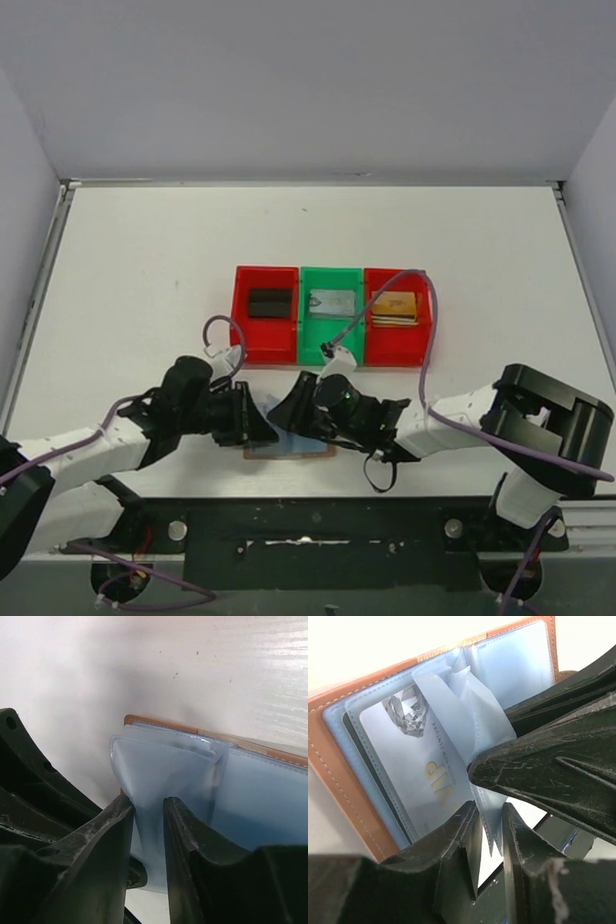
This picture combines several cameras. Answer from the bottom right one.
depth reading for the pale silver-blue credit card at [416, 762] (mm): 137
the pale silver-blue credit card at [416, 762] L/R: left
